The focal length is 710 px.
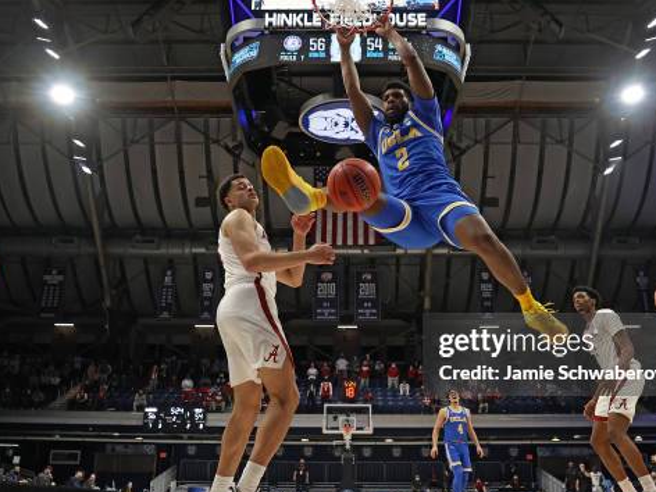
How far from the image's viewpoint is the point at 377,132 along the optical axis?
5643 mm

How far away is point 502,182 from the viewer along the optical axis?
26.9 metres

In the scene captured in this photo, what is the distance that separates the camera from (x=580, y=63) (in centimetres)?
2297

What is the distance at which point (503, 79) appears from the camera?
2241 centimetres

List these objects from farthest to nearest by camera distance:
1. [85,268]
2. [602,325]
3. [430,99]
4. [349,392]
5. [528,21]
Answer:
[85,268], [349,392], [528,21], [602,325], [430,99]

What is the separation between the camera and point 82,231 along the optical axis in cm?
2914

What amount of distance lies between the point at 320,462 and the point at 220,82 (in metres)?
13.8

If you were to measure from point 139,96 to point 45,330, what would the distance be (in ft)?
49.2

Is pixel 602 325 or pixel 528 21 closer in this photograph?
pixel 602 325

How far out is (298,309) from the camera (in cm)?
3142

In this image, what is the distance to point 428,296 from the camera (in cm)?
2892

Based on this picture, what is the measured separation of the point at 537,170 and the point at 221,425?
14.8 meters

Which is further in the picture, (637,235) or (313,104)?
(637,235)

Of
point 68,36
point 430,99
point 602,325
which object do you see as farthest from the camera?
point 68,36

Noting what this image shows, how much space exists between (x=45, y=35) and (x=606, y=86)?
16361 millimetres

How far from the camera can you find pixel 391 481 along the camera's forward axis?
25.3 meters

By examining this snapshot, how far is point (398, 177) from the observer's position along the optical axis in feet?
17.3

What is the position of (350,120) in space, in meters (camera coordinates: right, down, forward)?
(0.42, -2.27, 12.94)

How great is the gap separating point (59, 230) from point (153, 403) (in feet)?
27.5

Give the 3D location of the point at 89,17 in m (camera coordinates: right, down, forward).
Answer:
(-7.12, -6.83, 21.67)

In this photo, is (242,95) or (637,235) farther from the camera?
(637,235)

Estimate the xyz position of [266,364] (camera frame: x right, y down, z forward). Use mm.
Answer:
(-389, 749, 4494)

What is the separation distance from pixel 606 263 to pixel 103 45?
20935 mm
